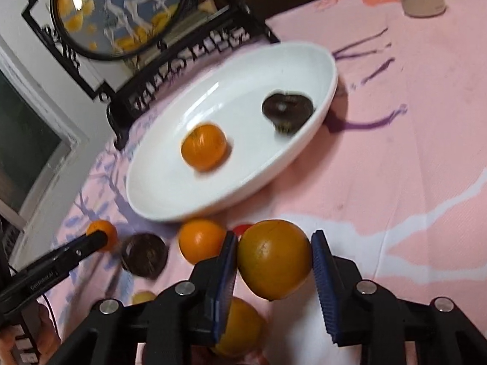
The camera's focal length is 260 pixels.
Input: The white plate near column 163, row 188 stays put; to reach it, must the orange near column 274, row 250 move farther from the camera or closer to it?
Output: Farther.
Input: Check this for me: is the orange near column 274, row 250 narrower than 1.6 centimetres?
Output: No.
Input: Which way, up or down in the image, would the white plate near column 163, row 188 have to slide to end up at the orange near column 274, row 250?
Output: Down.
